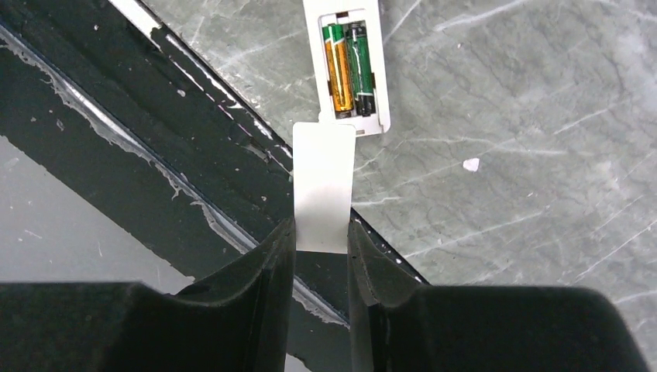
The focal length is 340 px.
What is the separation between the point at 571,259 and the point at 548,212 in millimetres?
42

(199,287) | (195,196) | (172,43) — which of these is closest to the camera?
(199,287)

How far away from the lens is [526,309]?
3.2cm

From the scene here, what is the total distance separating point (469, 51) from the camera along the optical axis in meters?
0.182

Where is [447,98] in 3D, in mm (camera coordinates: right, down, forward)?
(64, -49, 191)

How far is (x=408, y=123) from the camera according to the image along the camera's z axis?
0.644 feet

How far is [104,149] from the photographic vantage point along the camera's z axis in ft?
0.655

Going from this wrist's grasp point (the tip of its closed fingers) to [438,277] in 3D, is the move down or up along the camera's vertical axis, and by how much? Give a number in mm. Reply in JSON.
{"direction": "down", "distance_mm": 46}

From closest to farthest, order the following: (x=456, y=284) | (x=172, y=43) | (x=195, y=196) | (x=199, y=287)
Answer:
(x=199, y=287) → (x=172, y=43) → (x=195, y=196) → (x=456, y=284)

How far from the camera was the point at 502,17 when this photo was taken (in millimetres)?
176

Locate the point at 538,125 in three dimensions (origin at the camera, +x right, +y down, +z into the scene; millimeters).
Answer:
(120, -34, 195)

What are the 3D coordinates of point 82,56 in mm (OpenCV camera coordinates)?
(-141, -71, 186)

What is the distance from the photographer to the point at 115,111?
19.6cm

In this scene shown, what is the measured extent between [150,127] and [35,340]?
0.194 meters

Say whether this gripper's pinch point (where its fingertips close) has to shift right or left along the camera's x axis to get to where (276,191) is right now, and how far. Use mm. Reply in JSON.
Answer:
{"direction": "left", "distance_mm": 31}

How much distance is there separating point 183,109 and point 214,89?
0.023 meters

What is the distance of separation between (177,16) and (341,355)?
247mm

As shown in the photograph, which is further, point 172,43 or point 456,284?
point 456,284

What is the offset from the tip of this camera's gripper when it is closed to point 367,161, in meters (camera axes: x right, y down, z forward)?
(0.026, -0.032, 0.056)

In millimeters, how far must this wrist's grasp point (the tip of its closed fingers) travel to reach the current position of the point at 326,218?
7

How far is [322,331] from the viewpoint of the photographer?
0.244 meters

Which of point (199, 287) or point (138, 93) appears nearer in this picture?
point (199, 287)

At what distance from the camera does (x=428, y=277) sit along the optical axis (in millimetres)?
232

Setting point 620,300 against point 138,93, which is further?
point 620,300

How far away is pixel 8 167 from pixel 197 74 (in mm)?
136

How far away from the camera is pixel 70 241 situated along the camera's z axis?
0.732 feet

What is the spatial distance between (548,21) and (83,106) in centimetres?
26.3
